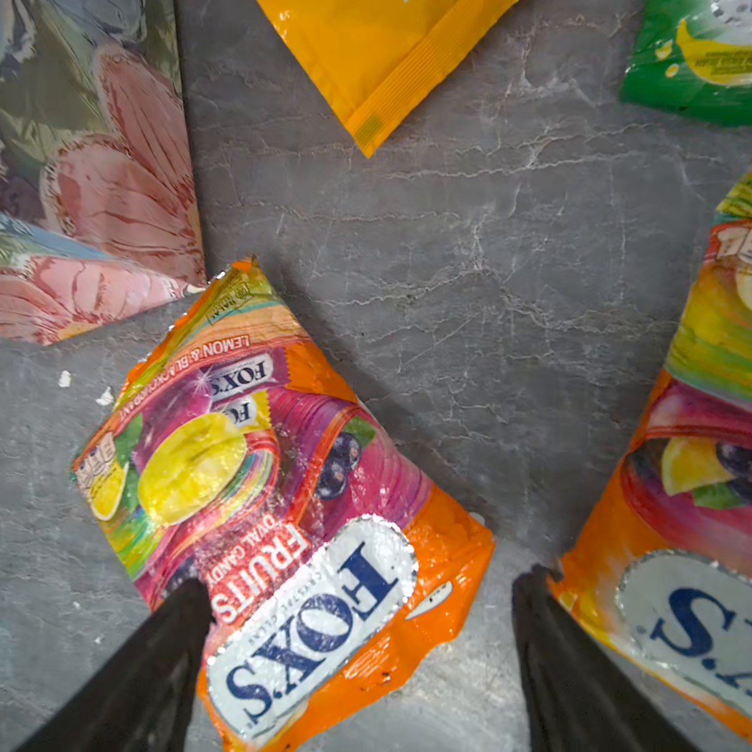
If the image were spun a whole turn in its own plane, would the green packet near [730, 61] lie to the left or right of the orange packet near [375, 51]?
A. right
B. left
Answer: A
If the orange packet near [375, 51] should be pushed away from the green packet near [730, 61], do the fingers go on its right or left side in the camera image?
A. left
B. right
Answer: B
